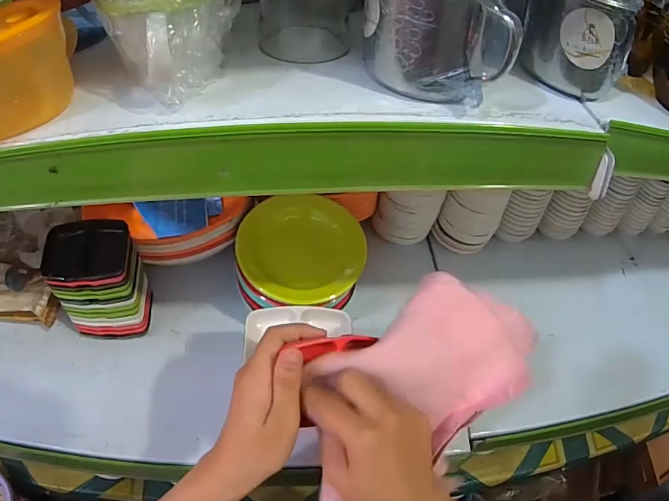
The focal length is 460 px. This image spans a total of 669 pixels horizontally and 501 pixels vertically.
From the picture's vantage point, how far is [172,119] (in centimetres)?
23.6

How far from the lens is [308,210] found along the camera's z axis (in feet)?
1.65

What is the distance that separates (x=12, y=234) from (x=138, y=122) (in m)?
0.34

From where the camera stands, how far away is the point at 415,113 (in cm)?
25.4

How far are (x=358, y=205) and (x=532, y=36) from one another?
35.0 cm

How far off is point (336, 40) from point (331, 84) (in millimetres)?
53

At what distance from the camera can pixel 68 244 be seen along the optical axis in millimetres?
431

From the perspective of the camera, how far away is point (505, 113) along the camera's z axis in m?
0.27

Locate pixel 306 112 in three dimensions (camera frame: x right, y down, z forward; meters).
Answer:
(-0.014, -0.077, 0.245)

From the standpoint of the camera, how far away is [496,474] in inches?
23.09

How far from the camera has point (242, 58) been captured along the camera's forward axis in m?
0.29

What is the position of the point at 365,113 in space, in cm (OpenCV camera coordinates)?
(2.0, -7.7, 25.0)

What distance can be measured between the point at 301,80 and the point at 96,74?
0.482ft

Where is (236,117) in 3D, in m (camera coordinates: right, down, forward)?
(-0.052, -0.074, 0.239)

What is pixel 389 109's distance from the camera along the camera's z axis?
25.4cm

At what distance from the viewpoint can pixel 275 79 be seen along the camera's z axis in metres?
0.27
